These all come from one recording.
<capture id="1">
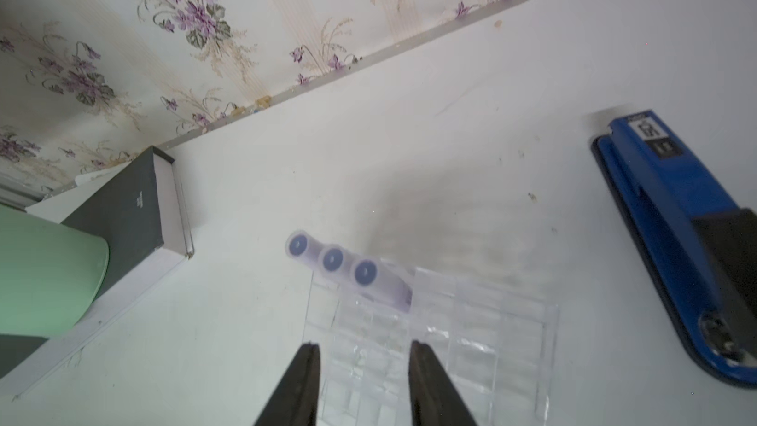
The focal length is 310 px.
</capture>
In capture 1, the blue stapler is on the right.
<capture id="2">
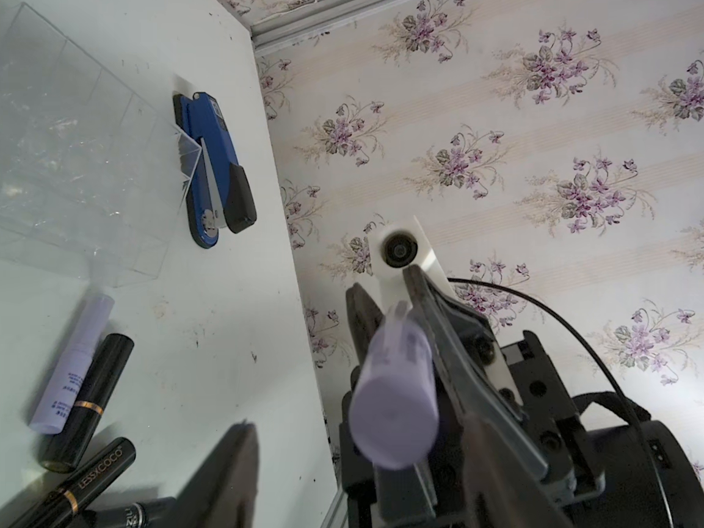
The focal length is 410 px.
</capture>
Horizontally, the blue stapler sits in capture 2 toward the left.
